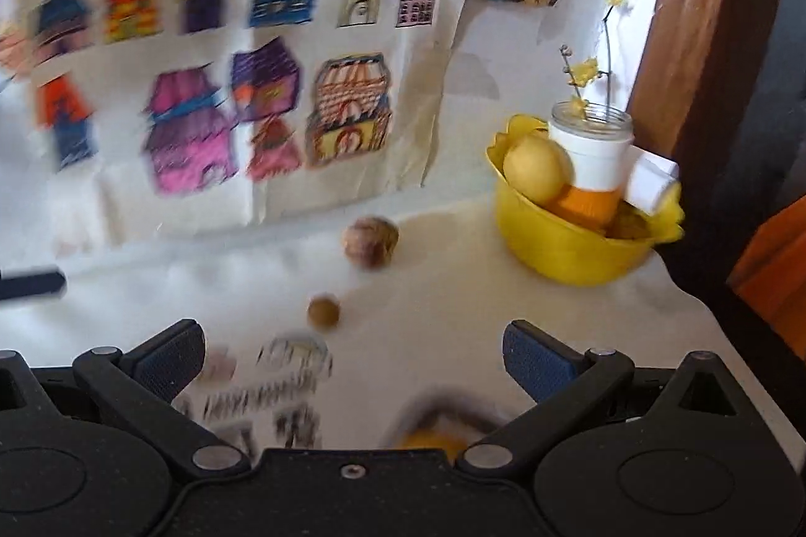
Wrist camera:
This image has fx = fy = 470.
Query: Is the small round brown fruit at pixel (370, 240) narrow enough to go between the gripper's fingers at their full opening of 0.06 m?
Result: yes
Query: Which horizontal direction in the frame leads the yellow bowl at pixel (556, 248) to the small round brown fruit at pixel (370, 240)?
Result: left
